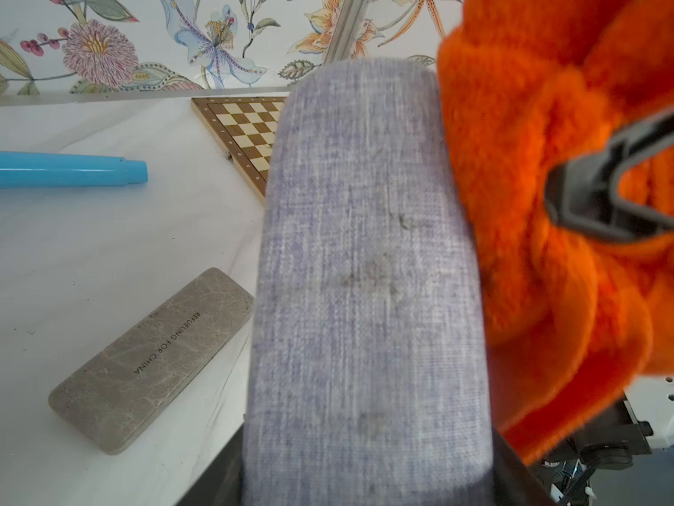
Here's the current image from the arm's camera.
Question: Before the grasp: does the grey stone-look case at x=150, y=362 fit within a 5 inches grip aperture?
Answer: yes

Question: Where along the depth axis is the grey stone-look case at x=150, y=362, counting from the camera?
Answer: 10.2 inches

